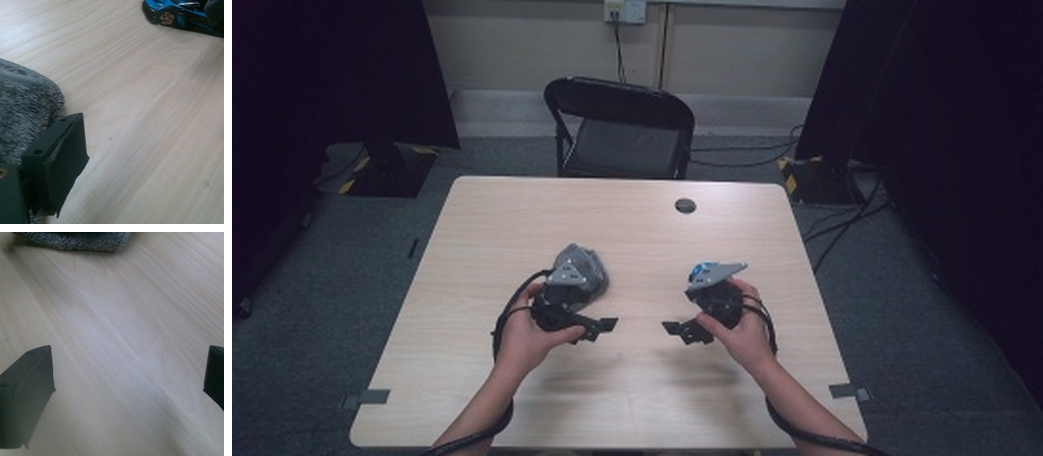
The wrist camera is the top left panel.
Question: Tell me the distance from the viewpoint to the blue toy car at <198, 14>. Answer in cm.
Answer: 23.9 cm.

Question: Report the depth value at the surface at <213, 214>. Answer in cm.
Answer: 14.4 cm.

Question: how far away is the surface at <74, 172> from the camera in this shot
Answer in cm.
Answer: 9.1 cm.

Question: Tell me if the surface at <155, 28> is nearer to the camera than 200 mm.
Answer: No.

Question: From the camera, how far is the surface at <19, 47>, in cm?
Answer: 21.9 cm.

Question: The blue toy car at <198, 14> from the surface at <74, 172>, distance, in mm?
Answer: 243 mm.

